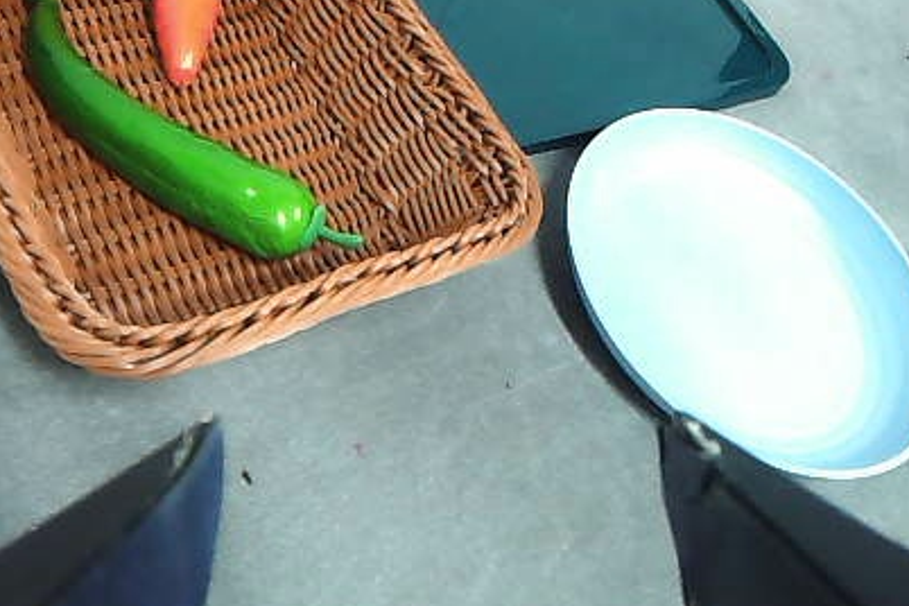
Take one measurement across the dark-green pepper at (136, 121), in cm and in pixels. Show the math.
Actual size ≈ 13.7 cm
Endpoints: (28, 38), (304, 250)
Apparent size = √((304 − 28)² + (250 − 38)²) = 348 px
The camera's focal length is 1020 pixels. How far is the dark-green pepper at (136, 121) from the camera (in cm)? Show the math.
Depth = focal length × actual size ÷ apparent size = 1020 × 13.7 ÷ 348 = 40.2 cm
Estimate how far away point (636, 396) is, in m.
0.440
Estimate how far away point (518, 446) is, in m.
0.404
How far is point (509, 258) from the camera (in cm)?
45.8
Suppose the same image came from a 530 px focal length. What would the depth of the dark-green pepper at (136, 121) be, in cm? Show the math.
Depth = focal length × actual size ÷ apparent size = 530 × 13.7 ÷ 348 = 20.9 cm
